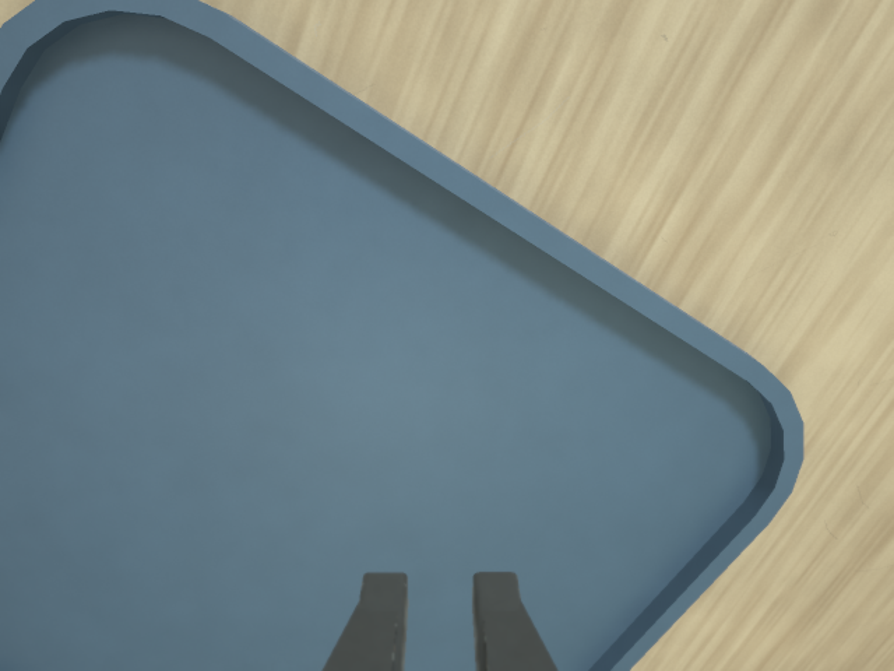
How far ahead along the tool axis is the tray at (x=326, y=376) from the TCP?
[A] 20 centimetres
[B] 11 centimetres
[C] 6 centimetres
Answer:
B
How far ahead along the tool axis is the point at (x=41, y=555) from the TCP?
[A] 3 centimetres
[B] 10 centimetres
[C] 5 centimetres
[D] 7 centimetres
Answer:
B
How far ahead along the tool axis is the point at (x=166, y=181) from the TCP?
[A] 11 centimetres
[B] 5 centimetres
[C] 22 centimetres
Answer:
A
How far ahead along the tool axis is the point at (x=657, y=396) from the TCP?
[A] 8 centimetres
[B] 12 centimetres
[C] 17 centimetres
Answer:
B
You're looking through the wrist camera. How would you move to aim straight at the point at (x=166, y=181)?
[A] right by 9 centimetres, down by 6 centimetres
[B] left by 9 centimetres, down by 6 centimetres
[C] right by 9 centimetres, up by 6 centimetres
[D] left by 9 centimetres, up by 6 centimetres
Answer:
D
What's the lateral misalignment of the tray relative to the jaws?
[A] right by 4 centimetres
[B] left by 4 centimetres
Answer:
B
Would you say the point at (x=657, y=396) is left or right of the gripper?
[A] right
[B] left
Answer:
A
